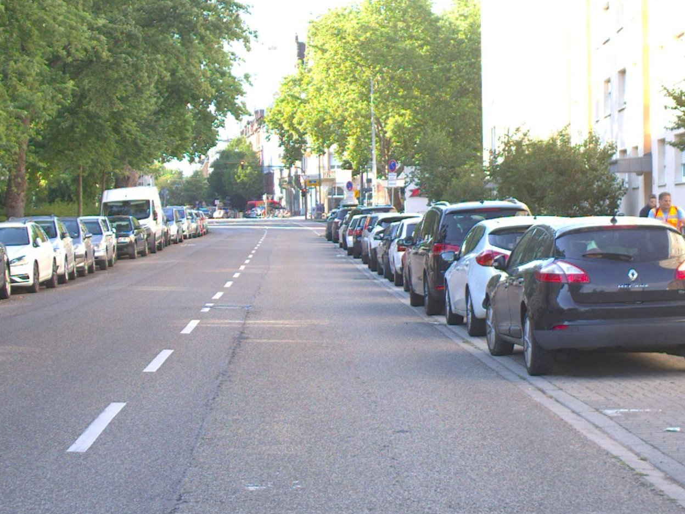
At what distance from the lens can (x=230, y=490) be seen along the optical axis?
10.5 metres

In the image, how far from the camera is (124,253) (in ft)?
171

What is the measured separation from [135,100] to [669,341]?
60750 millimetres

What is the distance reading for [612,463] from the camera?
11.6 m

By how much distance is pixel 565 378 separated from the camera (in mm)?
17796

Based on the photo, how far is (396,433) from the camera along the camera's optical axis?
1322cm

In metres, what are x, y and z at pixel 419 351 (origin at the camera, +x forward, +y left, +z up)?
(21.40, -0.87, -1.06)

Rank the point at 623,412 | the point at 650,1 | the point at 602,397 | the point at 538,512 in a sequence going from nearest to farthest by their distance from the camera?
the point at 538,512
the point at 623,412
the point at 602,397
the point at 650,1

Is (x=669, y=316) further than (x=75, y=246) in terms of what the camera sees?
No

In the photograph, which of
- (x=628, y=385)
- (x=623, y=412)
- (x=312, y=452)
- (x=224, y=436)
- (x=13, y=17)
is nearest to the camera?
(x=312, y=452)

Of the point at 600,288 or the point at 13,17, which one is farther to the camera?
the point at 13,17

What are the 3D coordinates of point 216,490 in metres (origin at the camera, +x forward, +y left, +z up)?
(10.44, 0.70, -1.29)

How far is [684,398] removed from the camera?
15485 mm

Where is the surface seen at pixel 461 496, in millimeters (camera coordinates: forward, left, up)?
(10319, -648, -1299)

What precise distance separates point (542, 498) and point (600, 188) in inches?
2051

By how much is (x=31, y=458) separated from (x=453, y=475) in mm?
2672

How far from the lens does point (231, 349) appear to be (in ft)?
70.1

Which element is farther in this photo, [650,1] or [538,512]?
[650,1]

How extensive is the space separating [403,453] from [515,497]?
195cm

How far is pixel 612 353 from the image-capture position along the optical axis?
58.1 feet

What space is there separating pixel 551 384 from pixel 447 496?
6977 millimetres

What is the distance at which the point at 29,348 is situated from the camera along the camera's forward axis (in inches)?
816

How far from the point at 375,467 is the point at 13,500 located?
8.24 ft
